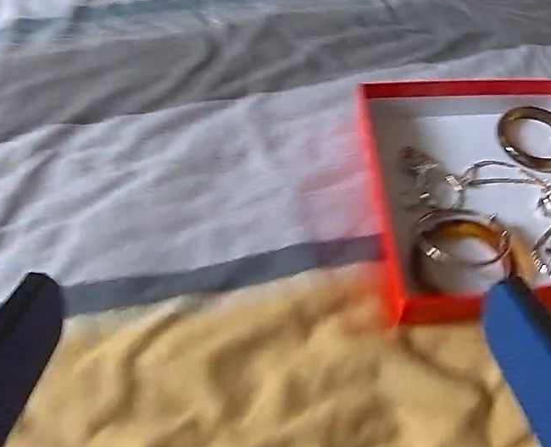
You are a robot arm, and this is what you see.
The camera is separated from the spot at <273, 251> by 35.5 cm.
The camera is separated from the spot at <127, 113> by 45.6 cm.
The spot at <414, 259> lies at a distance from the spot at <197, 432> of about 17.9 cm.
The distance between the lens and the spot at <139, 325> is 31.4 cm.
